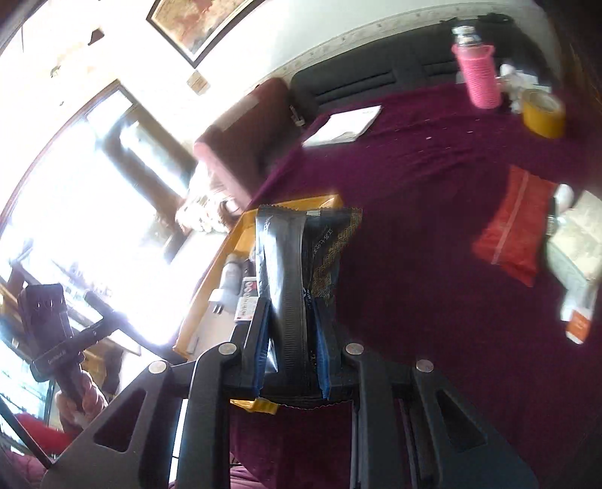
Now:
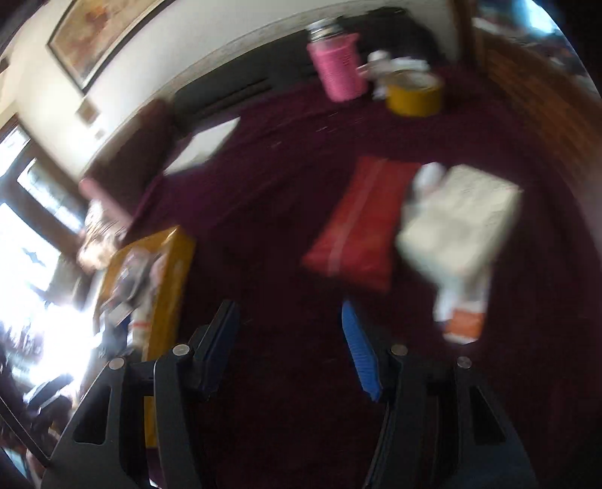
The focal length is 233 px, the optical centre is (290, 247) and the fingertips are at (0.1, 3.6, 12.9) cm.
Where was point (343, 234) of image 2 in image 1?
[506, 231]
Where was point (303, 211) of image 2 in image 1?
[465, 204]
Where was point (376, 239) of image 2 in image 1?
[530, 240]
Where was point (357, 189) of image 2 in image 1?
[514, 195]
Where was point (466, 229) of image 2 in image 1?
[593, 244]
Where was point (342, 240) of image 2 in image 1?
[505, 236]
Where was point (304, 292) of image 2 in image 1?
[469, 276]
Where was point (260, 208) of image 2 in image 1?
[421, 195]
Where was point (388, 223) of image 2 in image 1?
[538, 228]
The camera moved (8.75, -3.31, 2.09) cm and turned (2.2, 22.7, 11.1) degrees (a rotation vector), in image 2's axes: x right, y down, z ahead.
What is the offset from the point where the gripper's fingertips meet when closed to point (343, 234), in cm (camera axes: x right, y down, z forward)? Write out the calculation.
In image 1: (506, 231)
Lens distortion: too large to triangulate
Depth by eye ≈ 21.7 cm
Right of the camera ≈ 5.1 cm
Down from the camera ≈ -1.3 cm
From the fingertips = (right, down, depth) − fingertips = (5.1, -1.3, 21.7) − (0.1, 3.6, 12.9) = (5.0, -4.9, 8.8) cm
Between the fingers? no
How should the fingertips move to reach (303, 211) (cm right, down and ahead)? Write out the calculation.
In image 1: (465, 204)
Lens distortion: too large to triangulate
Depth by eye ≈ 28.0 cm
Right of the camera ≈ 1.7 cm
Down from the camera ≈ -4.4 cm
From the fingertips = (right, down, depth) − fingertips = (1.7, -4.4, 28.0) − (0.1, 3.6, 12.9) = (1.6, -8.0, 15.1) cm
Between the fingers? no
